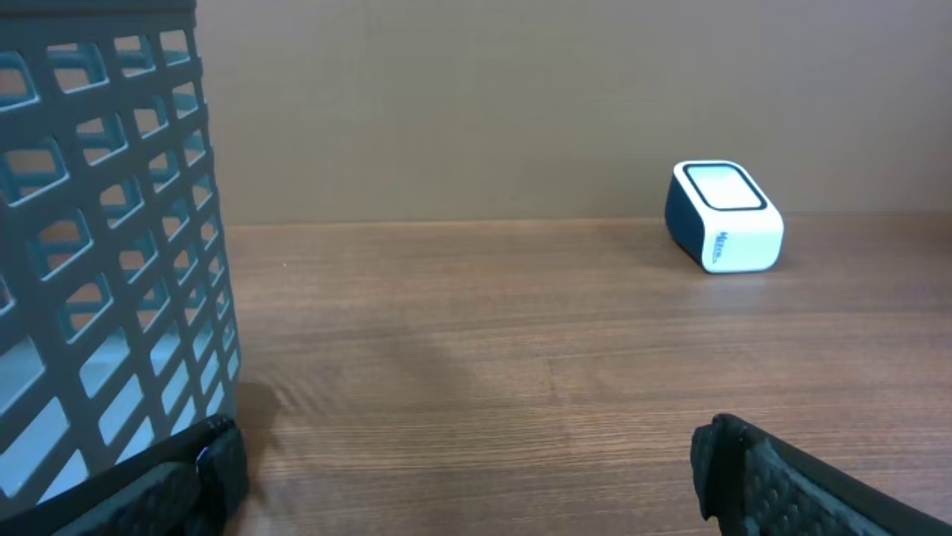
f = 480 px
Is the gripper currently to the right of the basket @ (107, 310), so that it must move left? Answer: Yes.
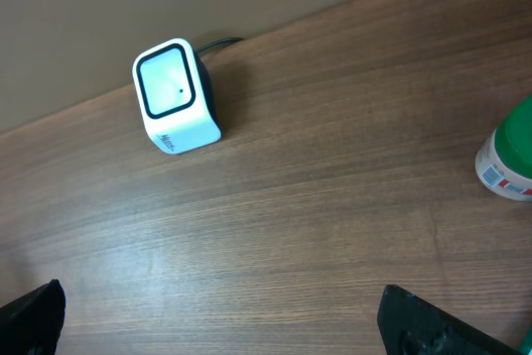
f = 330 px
Is the gripper currently to the right of the green-lidded jar @ (512, 155), so that it must move left? Answer: No.
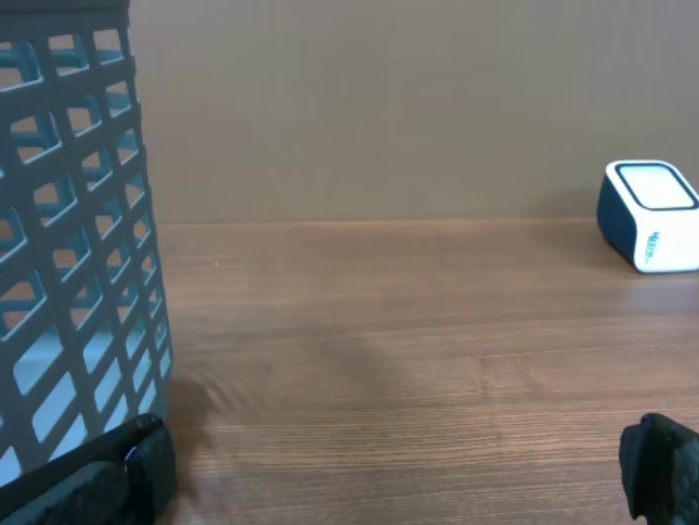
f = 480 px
Is the gripper currently to the right of the basket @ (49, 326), so that it must move left? Answer: Yes.
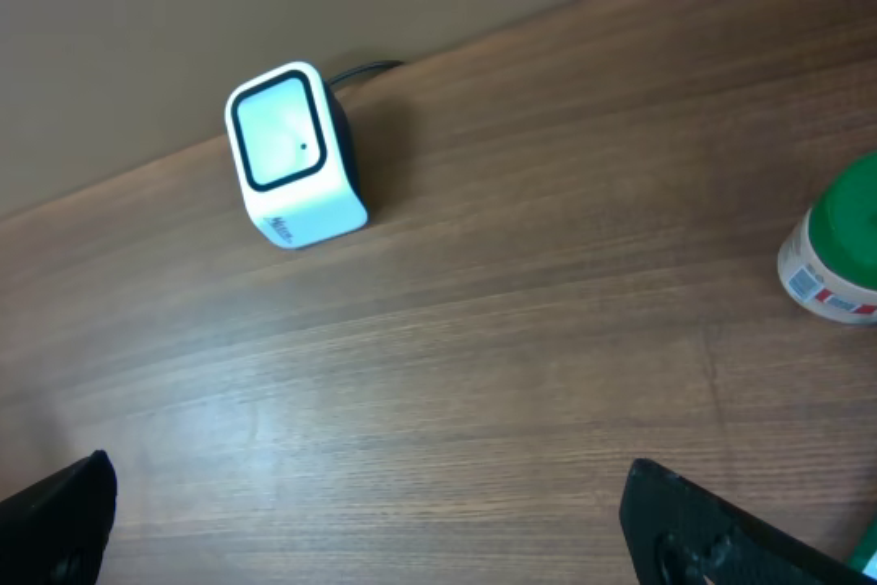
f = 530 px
Is the gripper currently to the right of the green-lidded jar @ (837, 251), so that it must move left? Answer: No.
